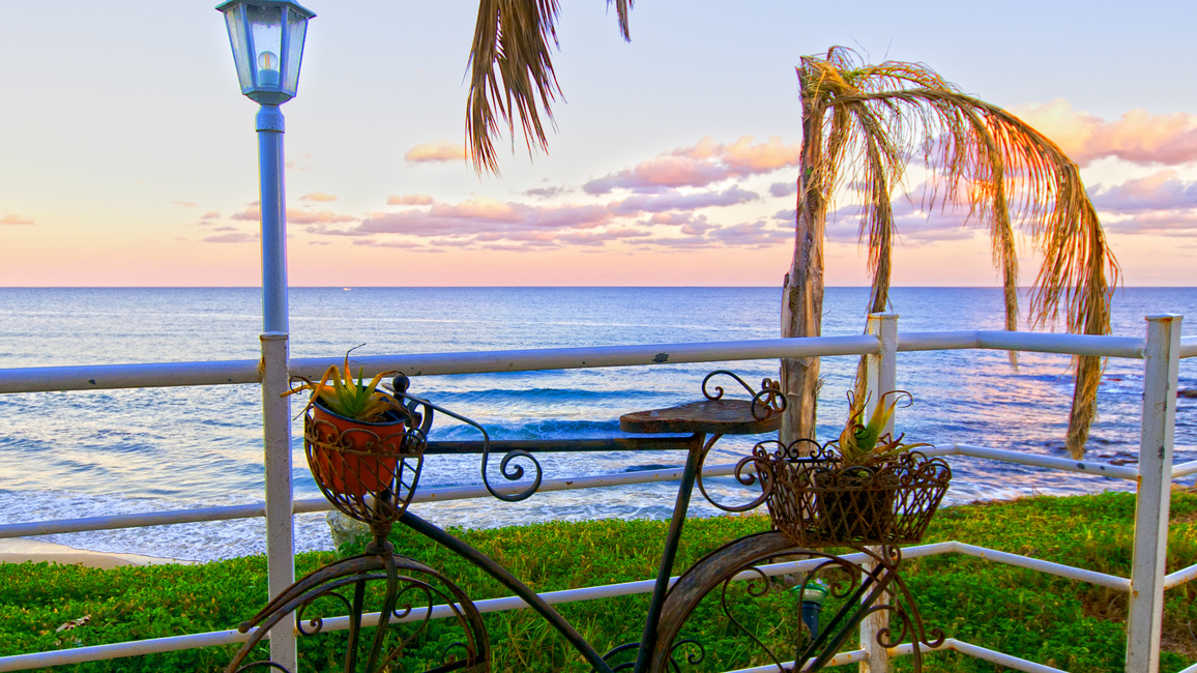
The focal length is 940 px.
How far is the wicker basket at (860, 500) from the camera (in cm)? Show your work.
Edges: (757, 478), (951, 478)
Actual span ≈ 38.5 cm
Span in pixels = 951 − 757 = 194 px
Depth = focal length × actual span ÷ span in pixels = 940 × 38.5 ÷ 194 = 186.5 cm
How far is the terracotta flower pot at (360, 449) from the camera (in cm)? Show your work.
Edges: (304, 434), (404, 434)
Actual span ≈ 18.1 cm
Span in pixels = 404 − 304 = 100 px
Depth = focal length × actual span ÷ span in pixels = 940 × 18.1 ÷ 100 = 170.1 cm
